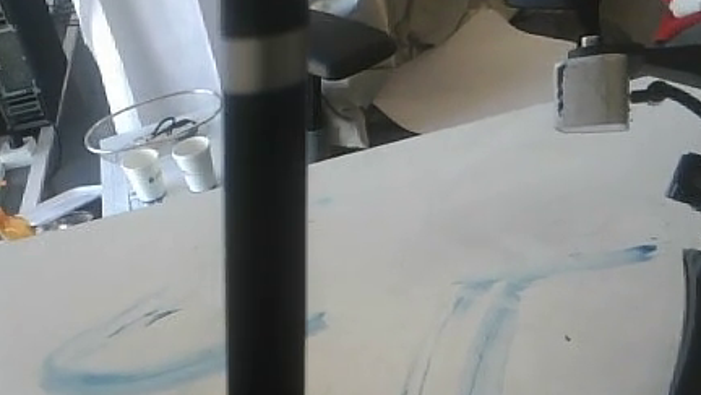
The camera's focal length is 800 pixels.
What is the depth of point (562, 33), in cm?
130.5
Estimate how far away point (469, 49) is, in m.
1.37
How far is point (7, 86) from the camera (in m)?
2.41
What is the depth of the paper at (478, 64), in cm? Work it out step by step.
Physical size: about 30.4 cm
Endpoints: (382, 90), (567, 42)
Apparent size = sqrt((567 - 382)^2 + (90 - 42)^2) = 191 px
Distance from the camera = focal length * physical size / apparent size = 800 * 30.4 / 191 = 127.3 cm
